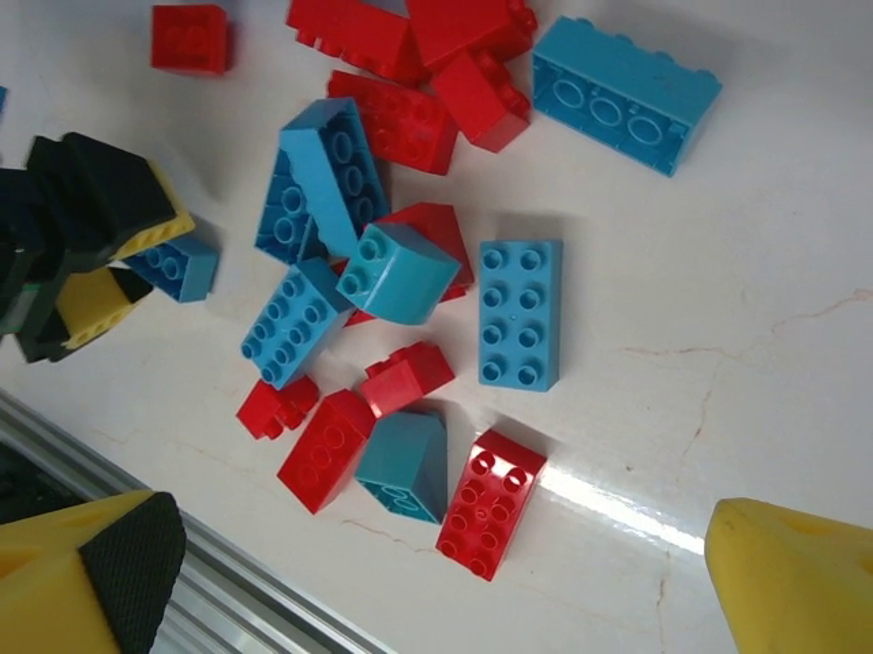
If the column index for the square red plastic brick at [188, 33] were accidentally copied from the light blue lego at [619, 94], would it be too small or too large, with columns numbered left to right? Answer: too large
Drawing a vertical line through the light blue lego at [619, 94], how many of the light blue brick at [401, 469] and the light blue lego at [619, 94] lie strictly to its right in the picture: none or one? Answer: none
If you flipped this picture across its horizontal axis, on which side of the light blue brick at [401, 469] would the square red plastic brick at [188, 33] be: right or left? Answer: left
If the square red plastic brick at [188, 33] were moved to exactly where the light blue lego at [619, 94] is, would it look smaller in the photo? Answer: no
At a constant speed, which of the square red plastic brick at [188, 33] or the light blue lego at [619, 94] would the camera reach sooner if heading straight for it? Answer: the light blue lego
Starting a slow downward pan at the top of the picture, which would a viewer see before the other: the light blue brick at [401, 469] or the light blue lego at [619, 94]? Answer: the light blue lego
